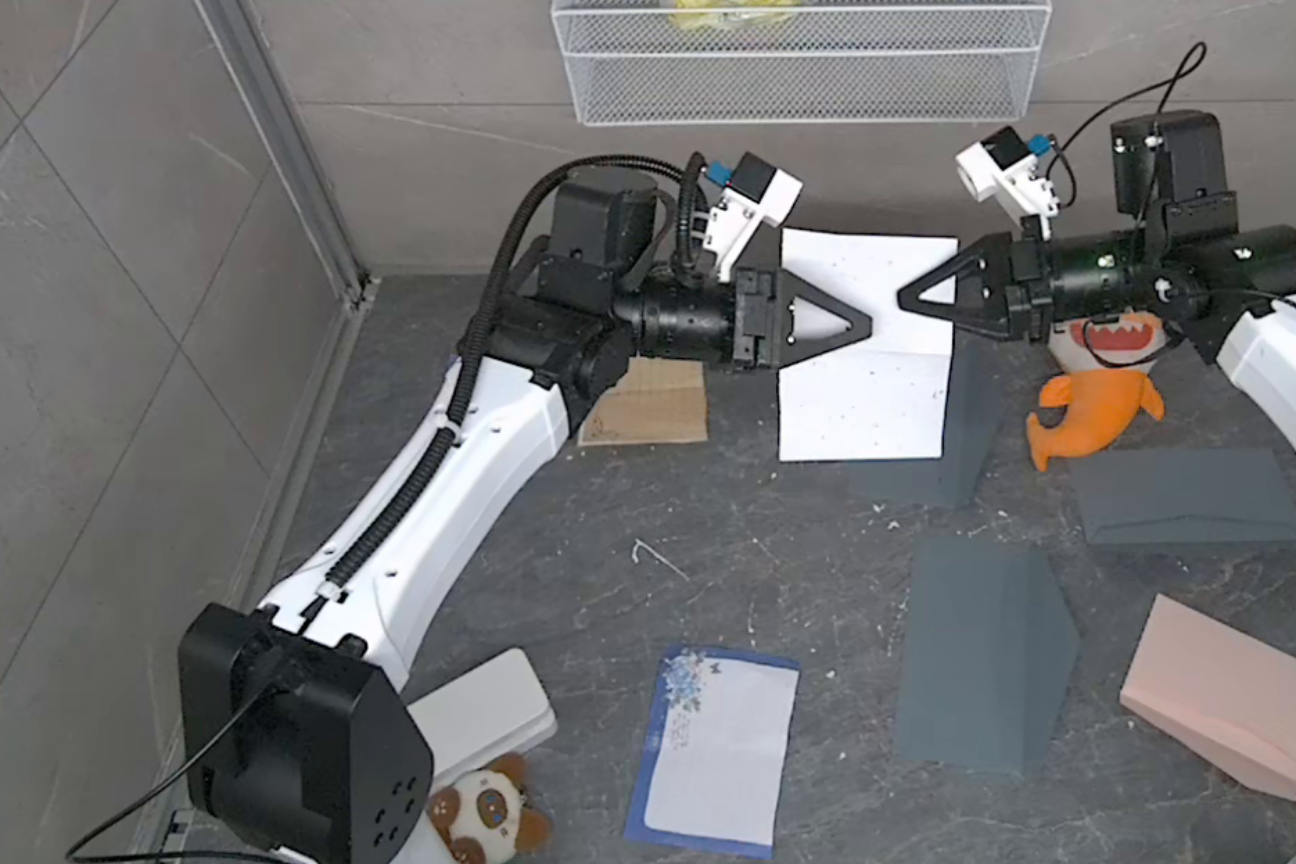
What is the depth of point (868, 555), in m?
0.990
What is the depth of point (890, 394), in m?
0.721
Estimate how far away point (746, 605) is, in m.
0.956
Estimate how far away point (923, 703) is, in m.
0.895
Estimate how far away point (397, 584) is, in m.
0.470
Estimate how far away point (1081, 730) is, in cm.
88.4
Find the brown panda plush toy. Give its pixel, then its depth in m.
(485, 820), 0.800 m
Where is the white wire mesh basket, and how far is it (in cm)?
(722, 29), 90.7 cm
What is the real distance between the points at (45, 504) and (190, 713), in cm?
43.4
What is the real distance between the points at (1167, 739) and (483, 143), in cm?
90.1
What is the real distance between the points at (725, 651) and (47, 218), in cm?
65.0
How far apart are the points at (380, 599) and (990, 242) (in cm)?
43.8
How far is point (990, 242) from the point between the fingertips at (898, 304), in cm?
7.7
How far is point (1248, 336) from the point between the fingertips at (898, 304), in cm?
23.2
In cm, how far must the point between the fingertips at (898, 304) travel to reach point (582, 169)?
23.5
